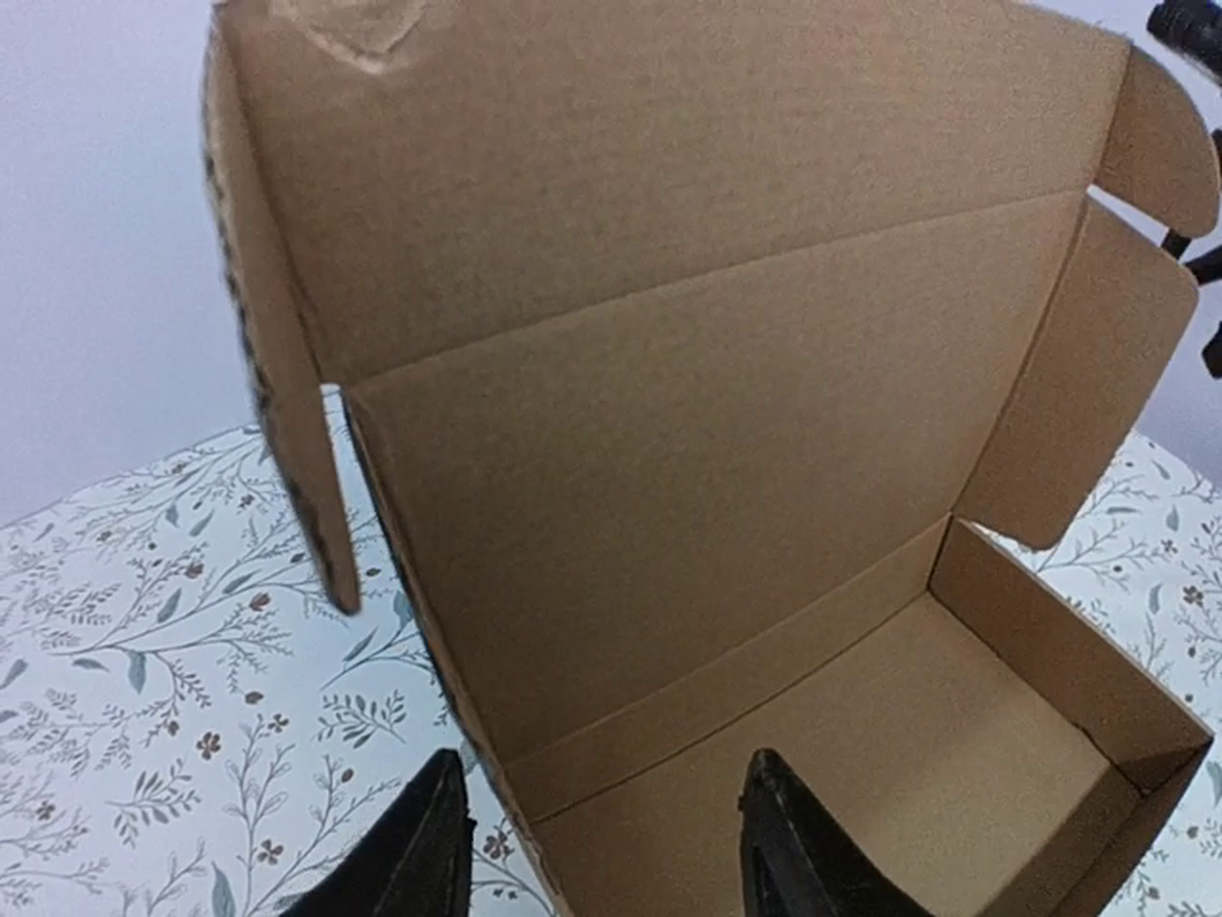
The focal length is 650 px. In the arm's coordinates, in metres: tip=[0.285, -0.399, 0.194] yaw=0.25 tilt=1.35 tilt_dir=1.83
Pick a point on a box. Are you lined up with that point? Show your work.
Box: pixel (701, 306)
Going straight down, the gripper lands: below the picture
Error right in the picture ~ 0.019 m
Error up in the picture ~ 0.067 m
Picture right, in the arm's axes = (cos(yaw), sin(yaw)) = (cos(0.25), sin(0.25)) = (0.969, 0.247)
Picture up, in the arm's axes = (-sin(yaw), cos(yaw)) = (-0.247, 0.969)
Move = error right * picture right + error up * picture up = 0.019 * (0.969, 0.247) + 0.067 * (-0.247, 0.969) = (0.002, 0.070) m
Target = tip + move = (0.285, -0.399) + (0.002, 0.070) = (0.287, -0.329) m
Length of the move = sqrt(0.002**2 + 0.070**2) = 0.070 m
Lined up (within 0.02 m)? 0.070 >= 0.02, so no
